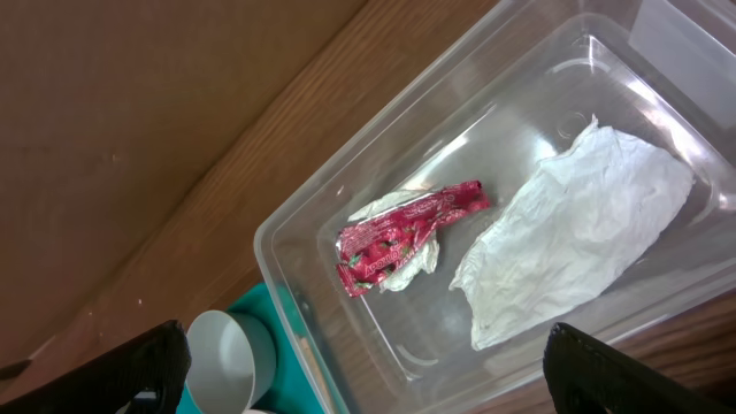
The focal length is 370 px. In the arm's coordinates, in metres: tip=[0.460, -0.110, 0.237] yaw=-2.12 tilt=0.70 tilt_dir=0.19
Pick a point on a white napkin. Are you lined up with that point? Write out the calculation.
White napkin: at (596, 202)
Going straight down, the gripper lands at: (509, 268)
Offset right in the image ≈ 0.060 m
Offset up in the image ≈ 0.049 m
Image right, in the arm's axes = (cos(yaw), sin(yaw)) = (cos(-2.12), sin(-2.12)) = (-0.522, -0.853)
Image up, in the arm's axes = (-sin(yaw), cos(yaw)) = (0.853, -0.522)
Move = offset right × image right + offset up × image up = 0.060 × (-0.522, -0.853) + 0.049 × (0.853, -0.522) = (0.010, -0.077) m
Goal = tip + move = (0.460, -0.110) + (0.010, -0.077) = (0.470, -0.187) m
Distance to move = √(0.010² + (-0.077)²) = 0.078 m
Lined up (within 0.02 m)? 0.078 ≥ 0.02, so no
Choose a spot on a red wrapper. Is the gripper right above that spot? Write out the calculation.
Red wrapper: at (380, 243)
Going straight down, the gripper lands at: (509, 268)
Offset right in the image ≈ -0.098 m
Offset up in the image ≈ 0.019 m
Image right, in the arm's axes = (cos(yaw), sin(yaw)) = (cos(-2.12), sin(-2.12)) = (-0.522, -0.853)
Image up, in the arm's axes = (-sin(yaw), cos(yaw)) = (0.853, -0.522)
Move = offset right × image right + offset up × image up = -0.098 × (-0.522, -0.853) + 0.019 × (0.853, -0.522) = (0.067, 0.074) m
Goal = tip + move = (0.460, -0.110) + (0.067, 0.074) = (0.527, -0.036) m
Distance to move = √(0.067² + 0.074²) = 0.100 m
Lined up (within 0.02 m)? 0.100 ≥ 0.02, so no
